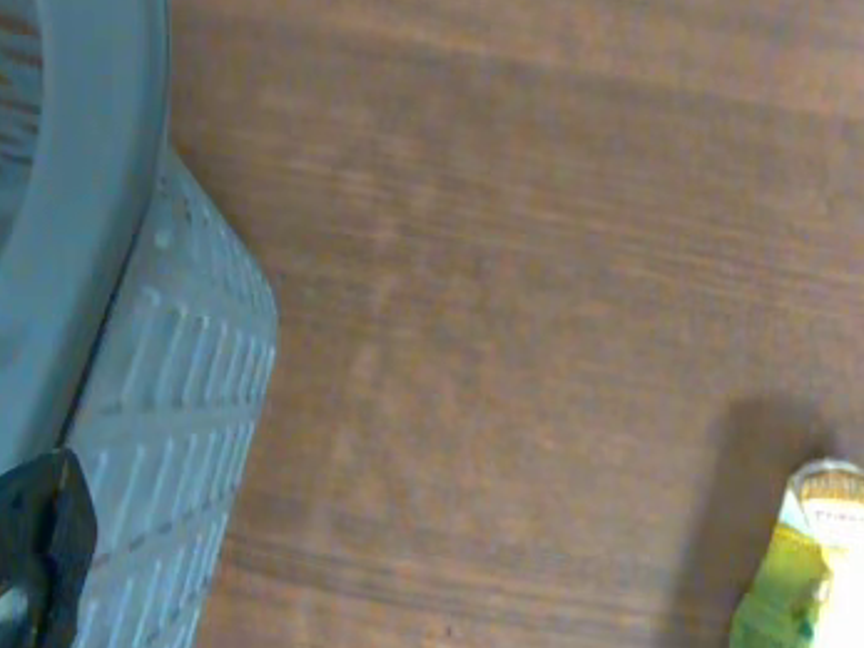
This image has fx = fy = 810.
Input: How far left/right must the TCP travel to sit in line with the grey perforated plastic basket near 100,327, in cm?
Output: left: 6.1 centimeters
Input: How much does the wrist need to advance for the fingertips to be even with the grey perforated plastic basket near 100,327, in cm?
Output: 3.4 centimeters
